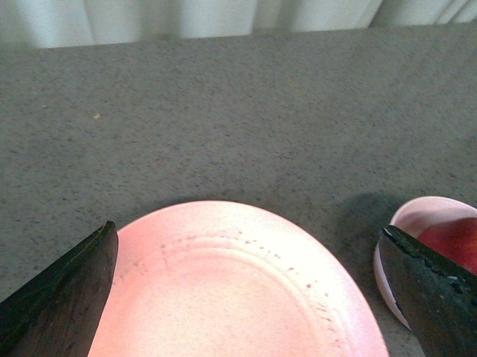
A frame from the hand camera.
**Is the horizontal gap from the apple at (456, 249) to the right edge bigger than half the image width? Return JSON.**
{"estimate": "no"}

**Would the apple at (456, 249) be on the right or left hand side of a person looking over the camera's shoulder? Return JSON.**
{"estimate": "right"}

